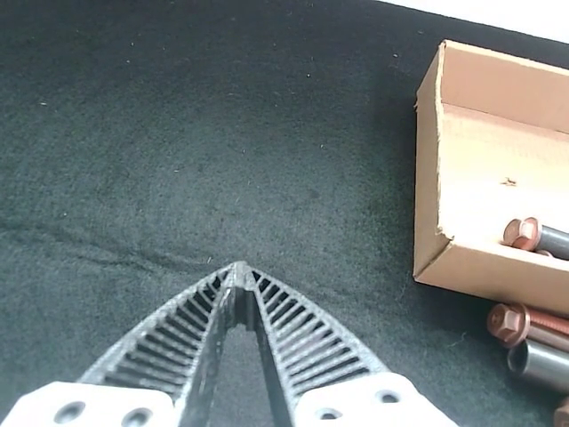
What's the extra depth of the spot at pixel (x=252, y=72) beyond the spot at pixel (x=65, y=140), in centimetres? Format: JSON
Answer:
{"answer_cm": 5.3}
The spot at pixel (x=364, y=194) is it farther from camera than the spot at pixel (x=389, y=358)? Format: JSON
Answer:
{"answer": true}
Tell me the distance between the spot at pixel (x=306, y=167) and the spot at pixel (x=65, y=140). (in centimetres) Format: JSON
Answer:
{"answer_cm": 11.7}
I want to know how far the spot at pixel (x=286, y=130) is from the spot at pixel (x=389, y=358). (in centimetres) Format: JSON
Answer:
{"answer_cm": 12.5}
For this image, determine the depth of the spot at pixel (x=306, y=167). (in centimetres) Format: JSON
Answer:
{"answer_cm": 20.7}
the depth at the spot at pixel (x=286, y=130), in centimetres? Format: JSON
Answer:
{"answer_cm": 22.1}
